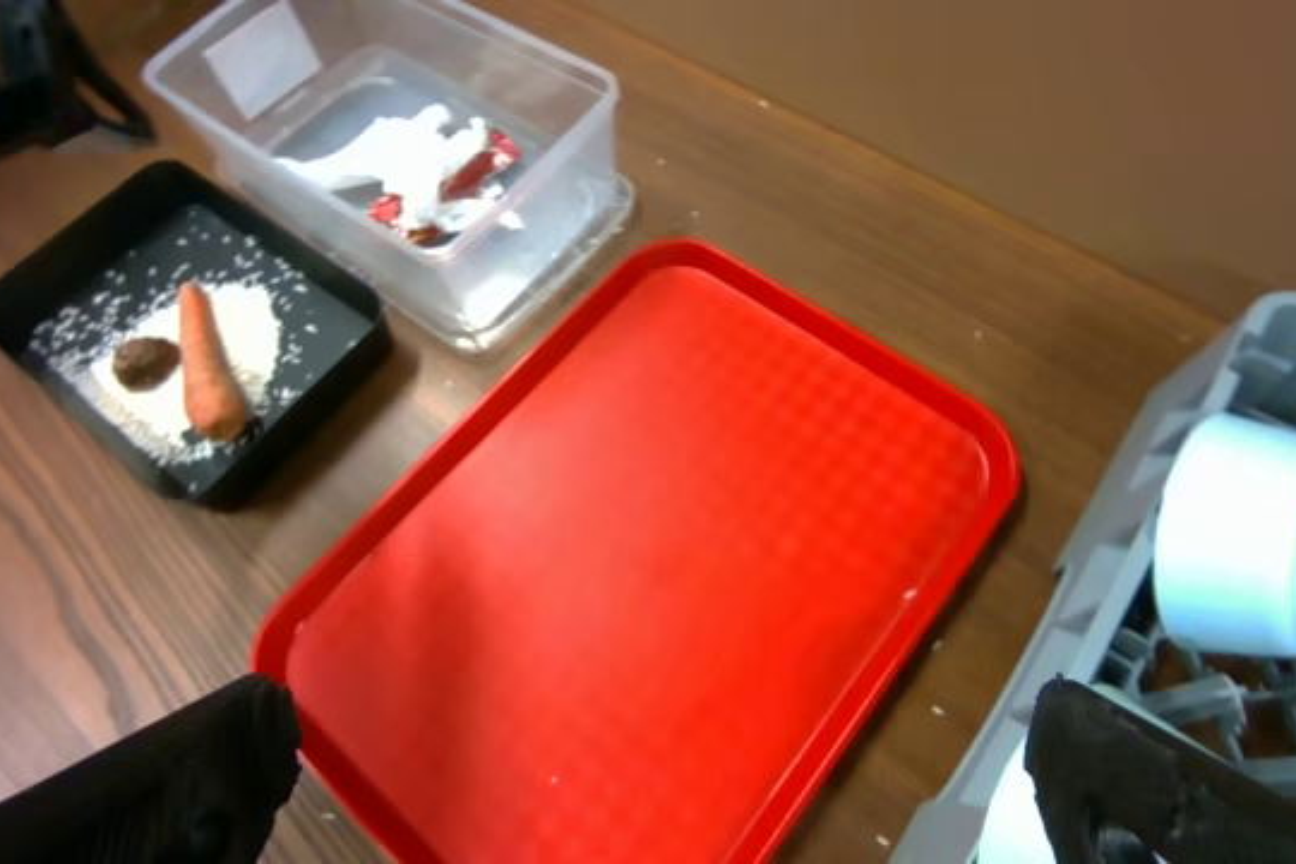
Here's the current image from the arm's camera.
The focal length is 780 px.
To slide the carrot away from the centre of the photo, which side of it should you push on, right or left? right
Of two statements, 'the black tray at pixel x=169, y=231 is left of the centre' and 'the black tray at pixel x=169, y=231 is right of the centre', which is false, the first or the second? the second
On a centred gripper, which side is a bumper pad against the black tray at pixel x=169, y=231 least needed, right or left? right
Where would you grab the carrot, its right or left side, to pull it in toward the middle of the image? right
